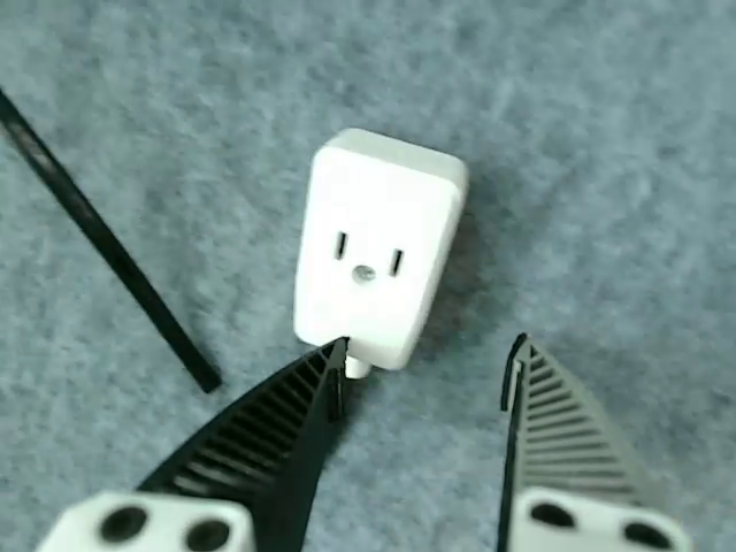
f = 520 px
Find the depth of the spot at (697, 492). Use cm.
15.2 cm.
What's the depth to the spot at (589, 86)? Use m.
0.121 m.
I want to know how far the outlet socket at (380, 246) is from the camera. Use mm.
124 mm.
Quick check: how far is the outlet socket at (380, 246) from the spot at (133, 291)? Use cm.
6.5 cm.
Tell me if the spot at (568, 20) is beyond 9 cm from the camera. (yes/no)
Yes.
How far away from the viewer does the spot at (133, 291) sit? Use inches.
5.3 in.
